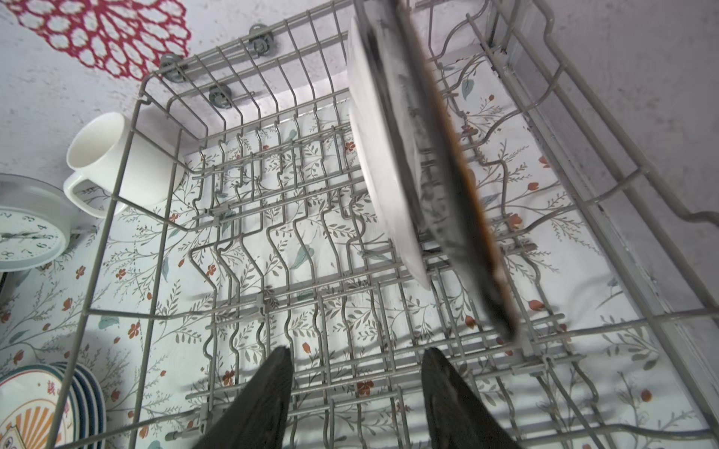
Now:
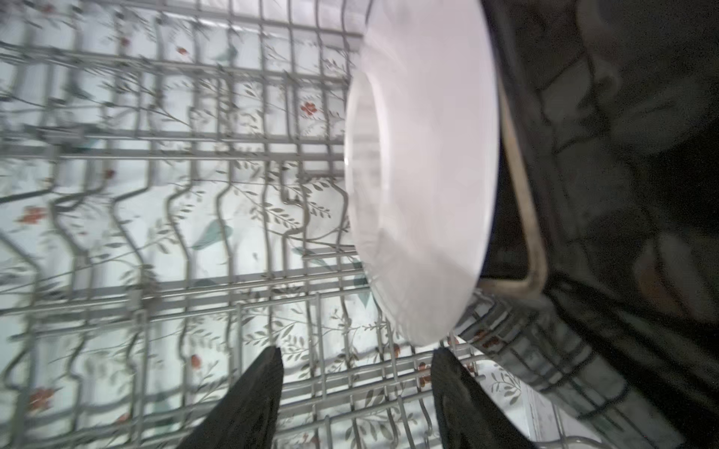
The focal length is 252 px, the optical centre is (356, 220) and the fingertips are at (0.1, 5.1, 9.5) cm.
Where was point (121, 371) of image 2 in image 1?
[256, 347]
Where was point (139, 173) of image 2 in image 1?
[257, 221]
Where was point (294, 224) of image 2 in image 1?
[354, 233]
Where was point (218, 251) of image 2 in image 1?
[307, 267]
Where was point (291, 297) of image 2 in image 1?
[358, 288]
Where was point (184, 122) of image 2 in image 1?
[276, 183]
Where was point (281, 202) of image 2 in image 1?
[343, 220]
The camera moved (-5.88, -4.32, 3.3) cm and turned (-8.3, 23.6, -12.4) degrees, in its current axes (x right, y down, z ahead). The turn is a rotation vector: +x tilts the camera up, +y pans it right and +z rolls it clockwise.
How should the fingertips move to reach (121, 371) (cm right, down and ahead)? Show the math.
Match in image 1: (256, 347)
Lens distortion: small
Without the rotation = (256, 347) rotated by (8.3, -23.6, 12.4) degrees = (84, 294)
Parallax in y = 294 - 371 = -77 px
Pixels from centre = 294 - 220 = 74 px
Depth = (focal length * move down - pixels from centre * move ahead) / parallax = (252 * (-4.32) - 74 * 3.3) / (-77) = (-1088.64 - 244.2) / (-77) = -1332.84 / (-77) = 17.3 cm
Right of the camera: about -16.2 cm
Down from the camera: about 9.7 cm
From the fingertips = (right, down, depth) - fingertips = (-16.2, 9.7, 17.3) - (0.1, 5.1, 9.5) = (-16.3, 4.6, 7.8) cm
Between the fingers? no
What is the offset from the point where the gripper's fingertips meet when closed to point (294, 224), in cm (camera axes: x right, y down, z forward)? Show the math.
Match in image 1: (354, 233)
Lens distortion: small
Without the rotation = (354, 233) rotated by (8.3, -23.6, 12.4) degrees = (245, 183)
Parallax in x = 245 - 294 = -49 px
Pixels from centre = 245 - 356 = -111 px
Depth = (focal length * move right - pixels from centre * move ahead) / parallax = (252 * (-5.88) - (-111) * 3.3) / (-49) = (-1481.76 - (-366.3)) / (-49) = -1115.46 / (-49) = 22.8 cm
Right of the camera = (x - centre x) * depth / focal length = (294 - 356) * 22.8 / 252 = -5.6 cm
Down from the camera = (y - centre y) * depth / focal length = (224 - 220) * 22.8 / 252 = 0.4 cm
From the fingertips = (right, down, depth) - fingertips = (-5.6, 0.4, 22.8) - (0.1, 5.1, 9.5) = (-5.7, -4.7, 13.3) cm
Between the fingers? no
